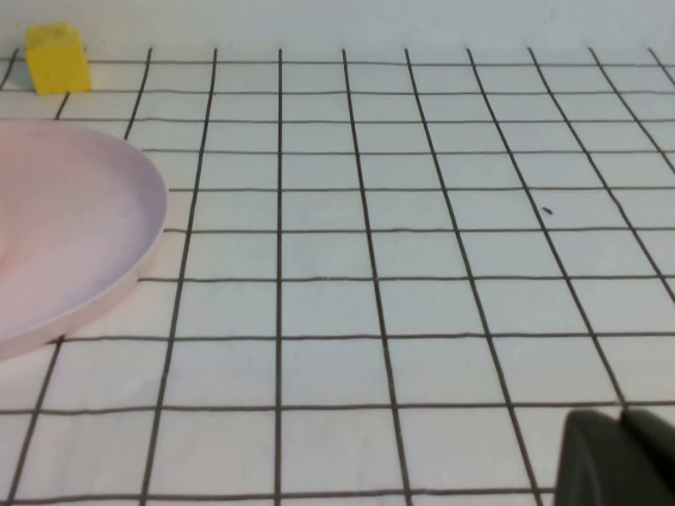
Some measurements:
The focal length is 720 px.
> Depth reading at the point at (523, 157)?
50.3 centimetres.
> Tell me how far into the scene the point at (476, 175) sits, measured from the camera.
48.3 centimetres.
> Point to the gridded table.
(425, 267)
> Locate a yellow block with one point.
(54, 58)
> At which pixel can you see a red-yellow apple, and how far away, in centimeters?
Can't see any red-yellow apple.
